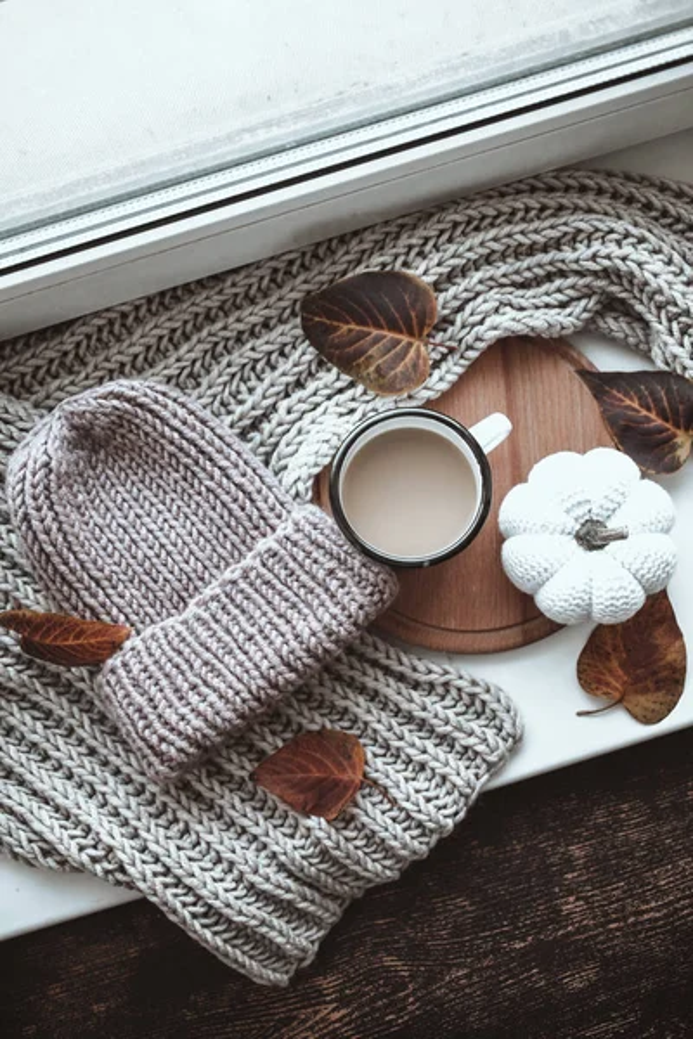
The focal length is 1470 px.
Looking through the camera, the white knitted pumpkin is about 78.2 cm away.
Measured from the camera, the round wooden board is 83.1 cm away.
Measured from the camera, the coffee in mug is 80.8 cm away.
